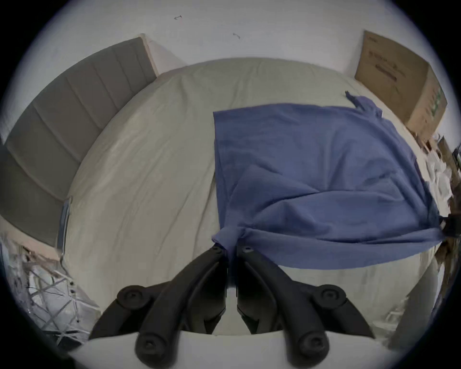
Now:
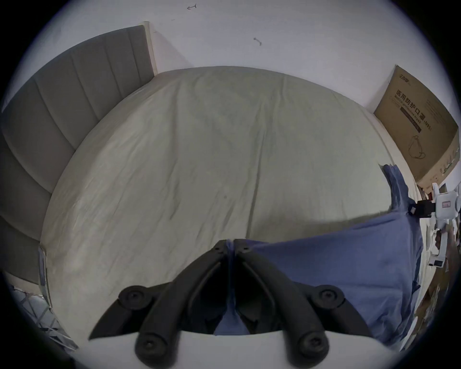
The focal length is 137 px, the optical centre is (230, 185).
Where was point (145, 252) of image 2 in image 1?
[170, 141]
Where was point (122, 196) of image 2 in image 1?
[153, 126]
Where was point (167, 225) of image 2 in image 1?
[185, 125]
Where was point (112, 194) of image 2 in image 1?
[145, 128]
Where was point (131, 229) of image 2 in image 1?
[160, 135]
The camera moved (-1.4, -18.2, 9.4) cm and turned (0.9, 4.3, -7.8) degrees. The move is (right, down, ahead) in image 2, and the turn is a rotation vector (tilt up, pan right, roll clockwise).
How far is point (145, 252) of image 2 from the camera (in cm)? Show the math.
Match in image 1: (170, 141)
Lens distortion: too large to triangulate
Estimated depth ≈ 13.7 cm
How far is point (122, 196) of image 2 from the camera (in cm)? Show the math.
Match in image 1: (153, 126)
Lens distortion: too large to triangulate
Estimated depth ≈ 17.3 cm
